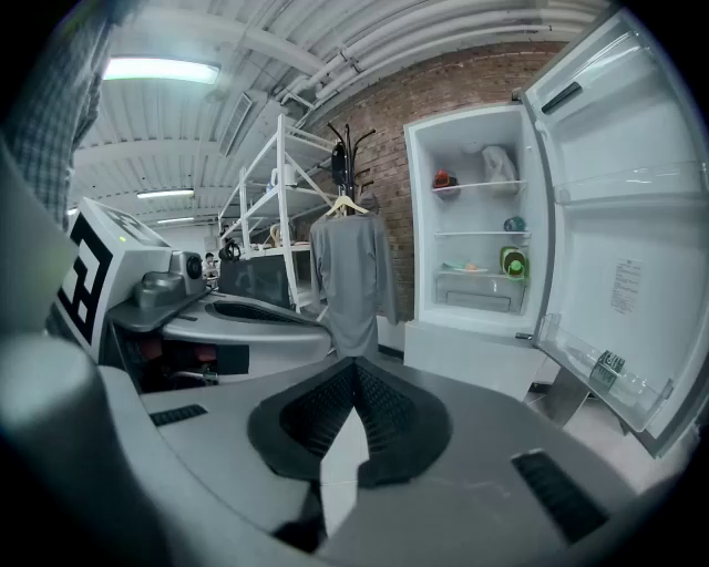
From where the camera is, is the surface at 359,320 the more distant one compared to the surface at 345,384?
(1) No
(2) Yes
2
How much distance separates the camera from the surface at 413,387?
(1) 122 millimeters
(2) 229 millimeters
(3) 65 millimeters
(4) 430 millimeters
3
Estimate the camera's range to the surface at 321,253.
(1) 6050 millimeters
(2) 1780 millimeters
(3) 966 millimeters
(4) 3282 millimeters
3
The surface at 422,153 and the surface at 286,287: which is further from the camera?
(1) the surface at 422,153
(2) the surface at 286,287
2
Guess how far the surface at 505,316 is from the lens.
(1) 913 millimeters
(2) 515 millimeters
2
Find the distance between the surface at 422,153 and the surface at 413,387.
(1) 830 millimeters
(2) 382 millimeters
(3) 1803 millimeters
(4) 176 millimeters
1
Now find how far the surface at 359,320 is from the surface at 286,287.
(1) 298 millimeters
(2) 559 millimeters
2
